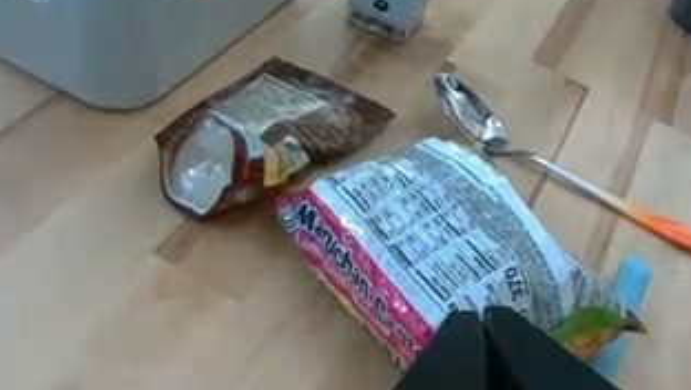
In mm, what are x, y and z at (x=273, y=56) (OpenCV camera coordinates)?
(-39, -77, 410)

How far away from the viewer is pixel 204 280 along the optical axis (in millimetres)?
297

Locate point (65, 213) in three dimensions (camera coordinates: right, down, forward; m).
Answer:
(-0.115, 0.008, 0.308)

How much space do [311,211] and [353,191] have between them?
0.73 inches

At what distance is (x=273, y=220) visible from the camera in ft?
1.067

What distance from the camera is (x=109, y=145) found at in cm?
34.0

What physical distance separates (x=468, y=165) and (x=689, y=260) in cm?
15.4

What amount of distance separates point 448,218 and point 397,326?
0.046 meters

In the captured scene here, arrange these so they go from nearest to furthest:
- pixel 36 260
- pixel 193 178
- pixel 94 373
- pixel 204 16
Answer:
pixel 94 373
pixel 36 260
pixel 193 178
pixel 204 16

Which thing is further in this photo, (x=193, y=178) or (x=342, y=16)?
(x=342, y=16)

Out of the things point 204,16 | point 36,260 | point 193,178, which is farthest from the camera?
point 204,16

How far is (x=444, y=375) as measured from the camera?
80 mm

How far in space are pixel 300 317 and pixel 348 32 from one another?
0.213 metres

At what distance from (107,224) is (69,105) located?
0.078 metres

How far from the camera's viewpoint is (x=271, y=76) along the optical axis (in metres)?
0.393

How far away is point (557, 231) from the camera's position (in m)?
0.355

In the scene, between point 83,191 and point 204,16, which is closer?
point 83,191

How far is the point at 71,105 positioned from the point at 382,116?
15.2 cm

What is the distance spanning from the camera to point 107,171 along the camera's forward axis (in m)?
0.329

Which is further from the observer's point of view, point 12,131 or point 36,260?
point 12,131

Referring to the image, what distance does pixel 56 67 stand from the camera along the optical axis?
0.339m

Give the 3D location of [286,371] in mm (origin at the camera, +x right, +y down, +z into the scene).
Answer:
(-22, 67, 274)

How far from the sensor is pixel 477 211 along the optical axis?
0.890 feet
